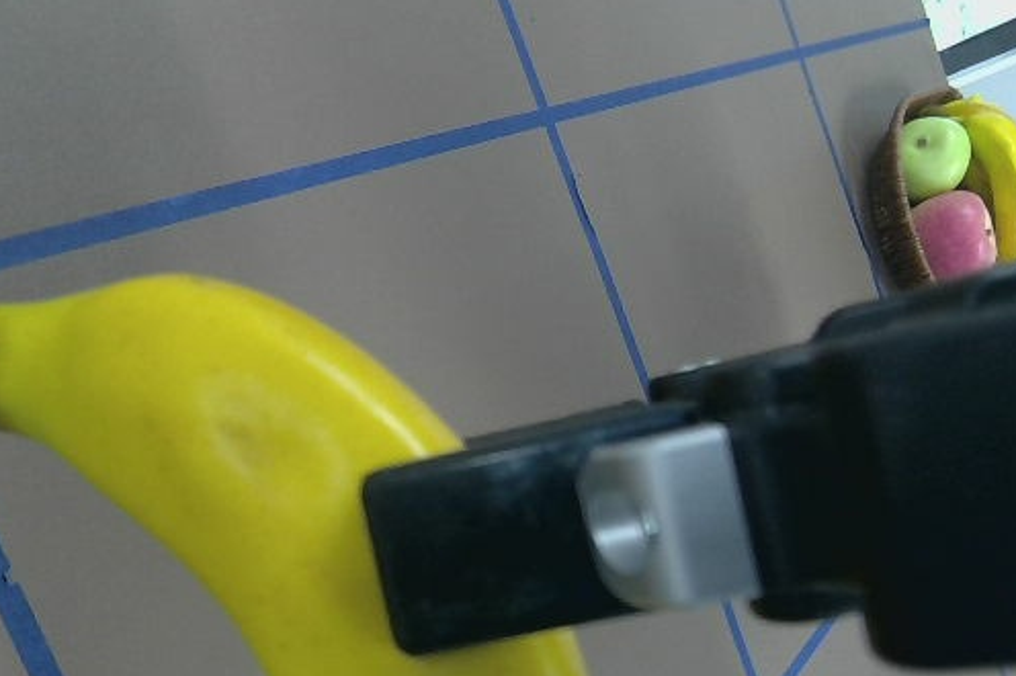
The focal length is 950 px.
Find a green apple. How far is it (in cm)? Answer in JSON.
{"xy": [935, 142], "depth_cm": 84.7}
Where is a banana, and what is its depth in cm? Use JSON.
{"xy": [207, 404], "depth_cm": 11.6}
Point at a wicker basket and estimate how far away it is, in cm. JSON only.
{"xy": [890, 214], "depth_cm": 84.9}
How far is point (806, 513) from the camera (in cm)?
8.0
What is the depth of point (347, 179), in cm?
44.6
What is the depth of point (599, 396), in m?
0.549
